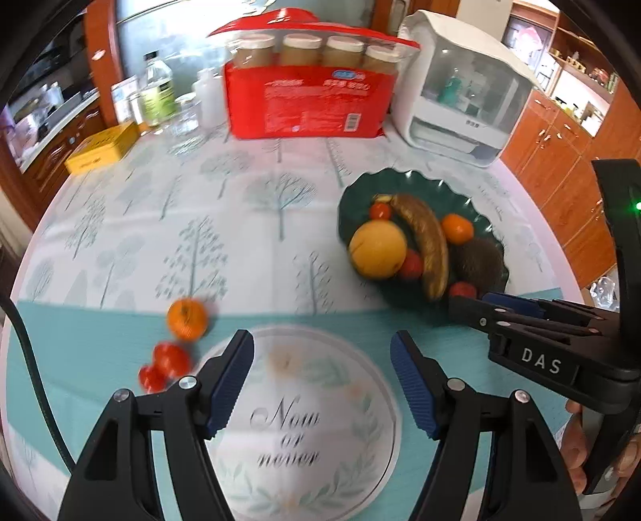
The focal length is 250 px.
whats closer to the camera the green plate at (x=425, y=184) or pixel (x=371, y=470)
pixel (x=371, y=470)

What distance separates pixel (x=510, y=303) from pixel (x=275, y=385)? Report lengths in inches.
8.2 in

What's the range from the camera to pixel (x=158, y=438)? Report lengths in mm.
152 mm

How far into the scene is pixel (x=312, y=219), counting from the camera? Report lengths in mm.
298 mm

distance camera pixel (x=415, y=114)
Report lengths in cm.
35.9 cm

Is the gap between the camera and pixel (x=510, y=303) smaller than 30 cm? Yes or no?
yes

